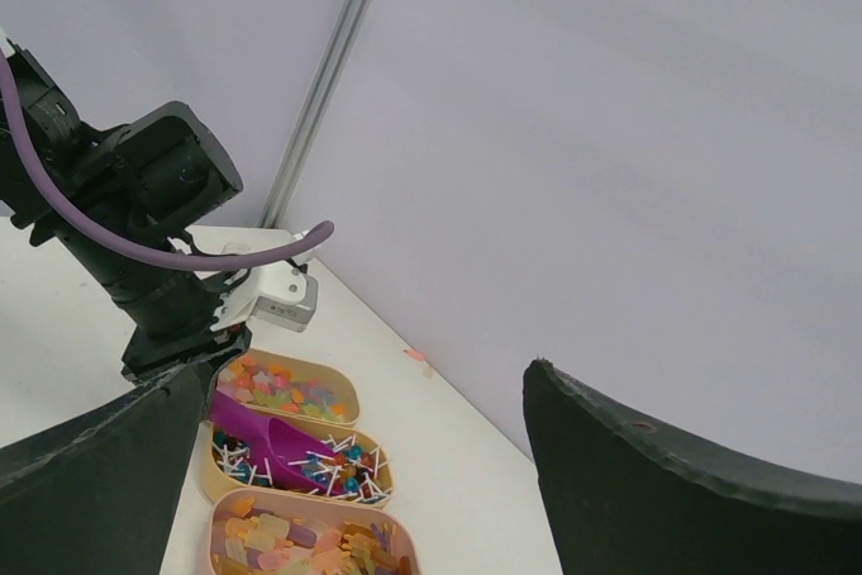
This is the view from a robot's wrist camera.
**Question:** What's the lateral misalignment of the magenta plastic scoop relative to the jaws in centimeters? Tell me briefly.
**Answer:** About 8.2 centimetres left, I think.

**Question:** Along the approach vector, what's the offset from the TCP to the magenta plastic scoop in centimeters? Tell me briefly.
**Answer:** About 15.6 centimetres, forward only.

